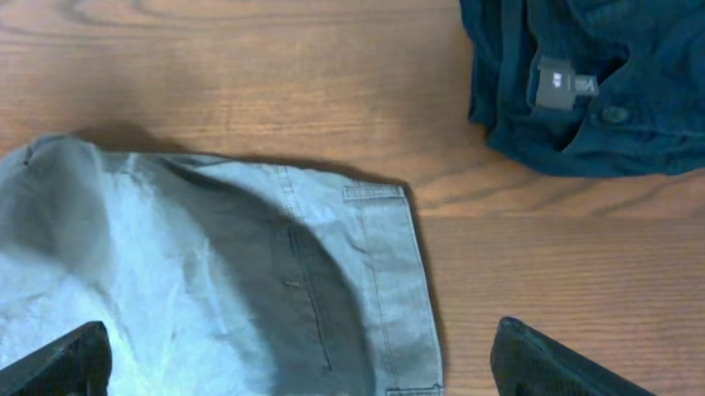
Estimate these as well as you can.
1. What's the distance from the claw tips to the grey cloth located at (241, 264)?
Distance is 193mm.
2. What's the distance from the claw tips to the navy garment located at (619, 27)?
Distance is 368mm.
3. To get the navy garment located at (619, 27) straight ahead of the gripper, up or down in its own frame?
Move the gripper up.
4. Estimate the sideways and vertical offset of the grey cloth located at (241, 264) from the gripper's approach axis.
It's 40mm left and 85mm down in the gripper's frame.
